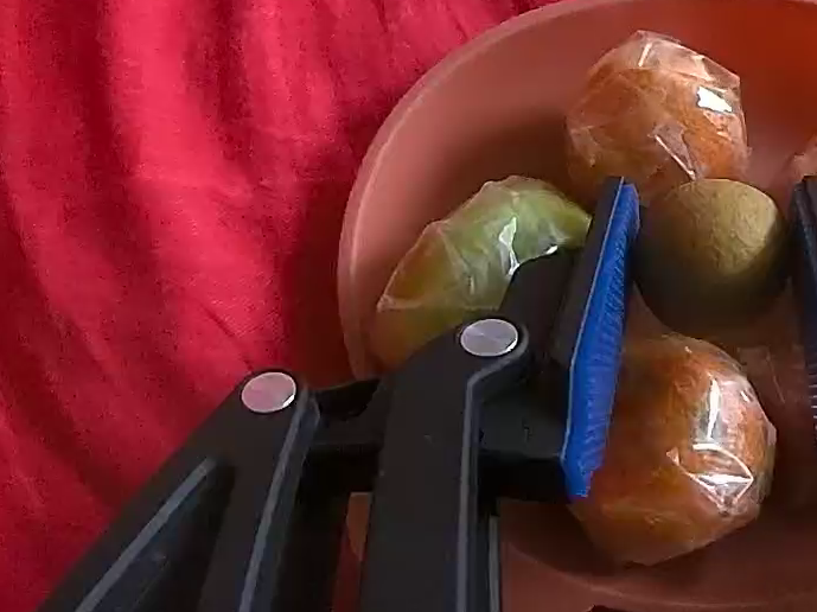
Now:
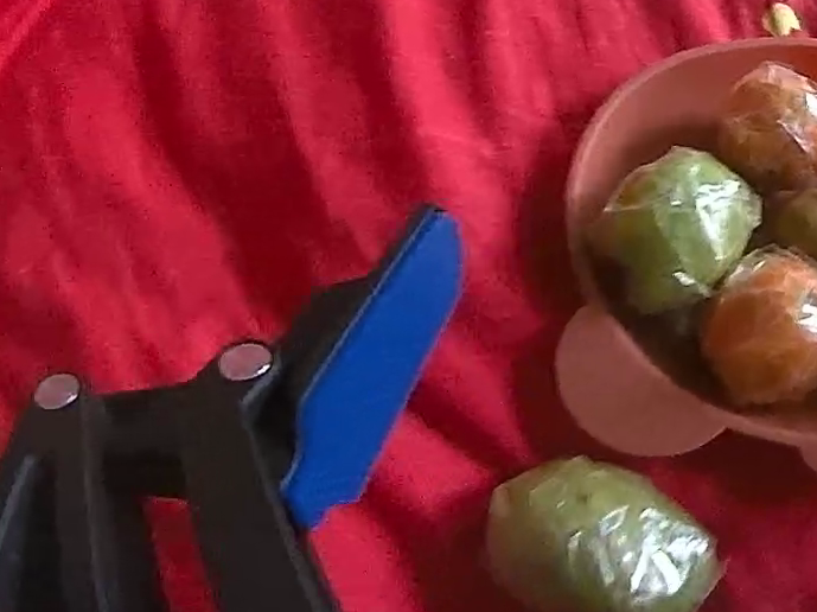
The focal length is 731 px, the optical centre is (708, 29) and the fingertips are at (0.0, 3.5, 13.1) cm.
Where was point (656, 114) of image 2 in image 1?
[478, 115]
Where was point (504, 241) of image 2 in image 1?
[262, 332]
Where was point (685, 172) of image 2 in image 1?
[496, 235]
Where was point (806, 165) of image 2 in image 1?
[694, 201]
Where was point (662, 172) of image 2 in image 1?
[460, 237]
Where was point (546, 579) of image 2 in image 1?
out of view
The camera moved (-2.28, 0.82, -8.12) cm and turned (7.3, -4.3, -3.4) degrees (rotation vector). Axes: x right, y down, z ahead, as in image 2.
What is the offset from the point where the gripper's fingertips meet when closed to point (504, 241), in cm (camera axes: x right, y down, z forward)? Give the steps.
Match in image 1: (262, 332)
Lens distortion: too large to triangulate
Estimated depth: about 19.1 cm
Right of the camera: about -5.7 cm
Down from the camera: about 5.9 cm
From the fingertips = (right, down, depth) - fingertips = (-5.7, 5.9, 19.1) - (0.0, 3.5, 13.1) = (-5.7, 2.4, 6.0) cm
Would closing now pinch that exact spot? no
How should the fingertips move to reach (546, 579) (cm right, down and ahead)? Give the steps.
Match in image 1: out of view, so can't triangulate
Estimated depth: about 12.2 cm
Right of the camera: about -3.5 cm
Down from the camera: about 11.9 cm
From the fingertips = (right, down, depth) - fingertips = (-3.5, 11.9, 12.2) - (0.0, 3.5, 13.1) = (-3.5, 8.4, -0.9) cm
Would closing now pinch that exact spot? no
